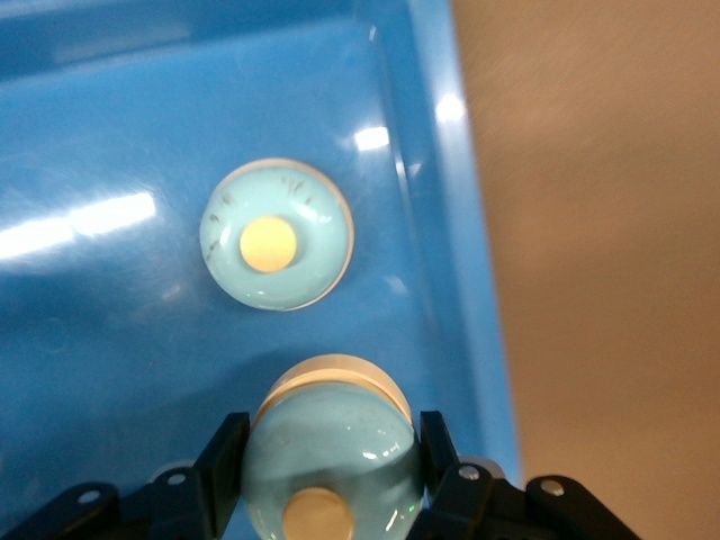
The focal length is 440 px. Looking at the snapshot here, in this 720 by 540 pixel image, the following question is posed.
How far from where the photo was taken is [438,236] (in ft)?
0.608

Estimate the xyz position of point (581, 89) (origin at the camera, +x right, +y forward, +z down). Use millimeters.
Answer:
(101, 200, -84)

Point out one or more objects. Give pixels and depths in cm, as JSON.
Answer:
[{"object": "held bell", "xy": [333, 450], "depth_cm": 12.3}]

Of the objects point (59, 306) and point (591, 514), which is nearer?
point (591, 514)

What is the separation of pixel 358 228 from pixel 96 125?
121 millimetres

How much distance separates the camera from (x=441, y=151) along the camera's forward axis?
170mm

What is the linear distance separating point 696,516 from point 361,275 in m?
0.235

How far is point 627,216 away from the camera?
0.211 meters

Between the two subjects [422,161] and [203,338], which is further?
[203,338]

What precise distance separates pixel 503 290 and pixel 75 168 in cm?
20.2

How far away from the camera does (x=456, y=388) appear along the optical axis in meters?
0.204

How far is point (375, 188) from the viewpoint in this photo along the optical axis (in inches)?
7.82

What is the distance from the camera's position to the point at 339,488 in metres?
0.120

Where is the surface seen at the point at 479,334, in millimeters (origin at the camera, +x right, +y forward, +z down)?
(49, 183, 26)

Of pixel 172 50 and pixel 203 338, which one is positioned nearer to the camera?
pixel 172 50

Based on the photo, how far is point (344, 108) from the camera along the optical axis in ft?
0.630

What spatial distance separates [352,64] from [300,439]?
0.503 ft

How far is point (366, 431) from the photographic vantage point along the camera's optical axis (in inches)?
4.98
